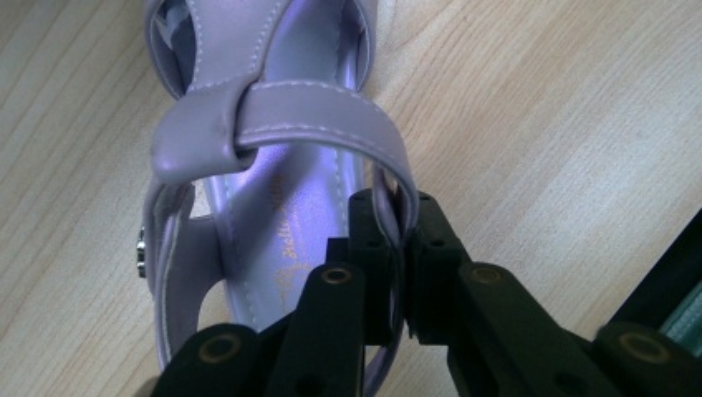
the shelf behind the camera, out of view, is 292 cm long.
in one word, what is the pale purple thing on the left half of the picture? sandal
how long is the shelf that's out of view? 292 cm
Tell me the distance from the viewpoint to the sandal at pixel (274,166). 118 mm
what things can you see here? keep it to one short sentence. a light purple sandal, a black gripper, a wood-grain surface and part of a dark and teal object at the right edge.
What distance is pixel (9,205) from the camera at? 136 mm
I need the actual distance from pixel (480,306) to the sandal at pixel (274,166), not the on-screen one. 79 mm
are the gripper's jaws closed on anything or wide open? closed on a strap
